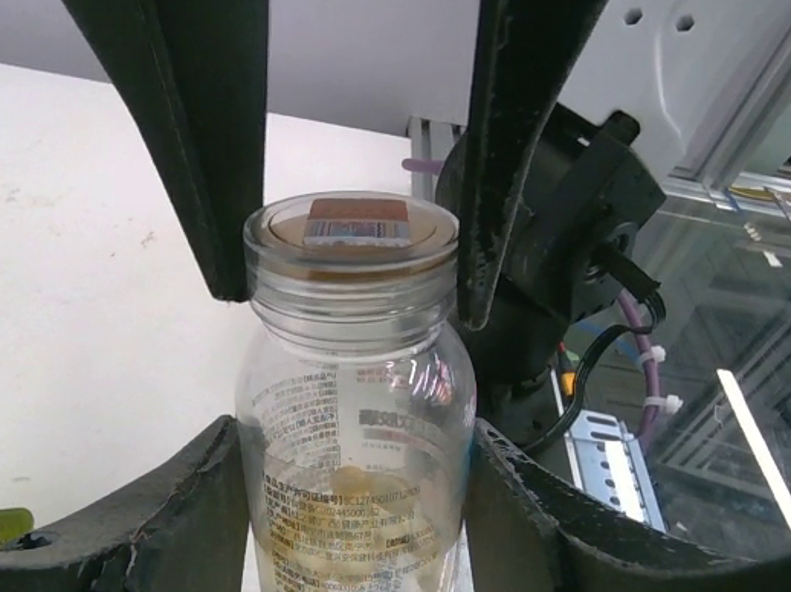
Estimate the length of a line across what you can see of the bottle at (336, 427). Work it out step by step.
Physical size ≈ 4.6 cm
Edge pixels: (240, 427), (472, 427)
Apparent size = 472 − 240 = 232 px
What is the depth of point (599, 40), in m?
0.225
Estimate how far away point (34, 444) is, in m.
0.262
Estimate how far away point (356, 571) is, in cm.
12.0
